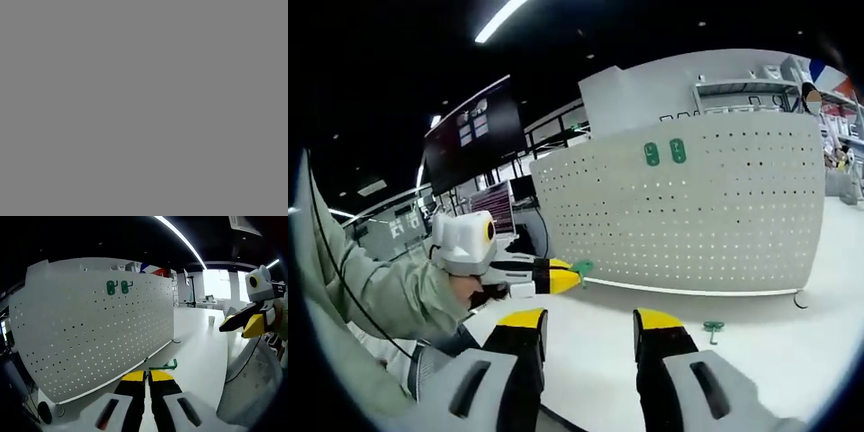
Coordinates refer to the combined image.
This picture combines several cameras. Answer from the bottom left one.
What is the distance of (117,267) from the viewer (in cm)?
227.5

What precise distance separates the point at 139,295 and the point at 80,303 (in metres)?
0.211

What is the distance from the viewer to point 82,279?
0.185m

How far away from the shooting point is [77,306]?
0.193 m

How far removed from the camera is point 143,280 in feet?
1.110

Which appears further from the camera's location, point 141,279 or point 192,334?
point 192,334

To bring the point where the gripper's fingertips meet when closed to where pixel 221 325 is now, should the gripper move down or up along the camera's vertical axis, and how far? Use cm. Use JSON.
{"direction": "up", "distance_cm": 5.1}

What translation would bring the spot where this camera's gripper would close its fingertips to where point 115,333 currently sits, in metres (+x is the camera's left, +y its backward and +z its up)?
(0.092, -0.165, 0.026)

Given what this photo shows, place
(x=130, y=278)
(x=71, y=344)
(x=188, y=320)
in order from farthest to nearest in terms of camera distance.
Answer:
(x=188, y=320), (x=130, y=278), (x=71, y=344)

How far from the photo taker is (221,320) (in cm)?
84.9

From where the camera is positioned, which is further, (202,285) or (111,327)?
(202,285)

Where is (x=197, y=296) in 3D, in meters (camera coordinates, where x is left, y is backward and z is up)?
(-3.043, -4.818, 1.743)

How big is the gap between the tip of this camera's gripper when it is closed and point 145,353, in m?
0.295

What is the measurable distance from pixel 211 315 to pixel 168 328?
1009 mm

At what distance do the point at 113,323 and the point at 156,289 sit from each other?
241 millimetres

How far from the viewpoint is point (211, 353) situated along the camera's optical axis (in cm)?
37.7

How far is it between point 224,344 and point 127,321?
562 mm

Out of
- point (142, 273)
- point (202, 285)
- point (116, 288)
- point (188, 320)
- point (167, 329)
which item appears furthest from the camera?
point (202, 285)

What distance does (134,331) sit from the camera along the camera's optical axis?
34.5 centimetres

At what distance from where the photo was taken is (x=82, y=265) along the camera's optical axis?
1.821 meters

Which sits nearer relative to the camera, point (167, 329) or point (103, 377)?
point (103, 377)

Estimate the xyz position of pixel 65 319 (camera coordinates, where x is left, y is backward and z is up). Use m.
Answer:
(0.198, -0.172, 0.017)

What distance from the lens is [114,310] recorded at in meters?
0.275

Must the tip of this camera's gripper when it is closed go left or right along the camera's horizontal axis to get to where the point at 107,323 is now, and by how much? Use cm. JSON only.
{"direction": "left", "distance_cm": 10.9}

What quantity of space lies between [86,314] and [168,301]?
0.395m

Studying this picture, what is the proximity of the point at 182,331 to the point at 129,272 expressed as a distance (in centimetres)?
56.8

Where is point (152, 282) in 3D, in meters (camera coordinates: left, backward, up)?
(-0.031, -0.376, 0.186)
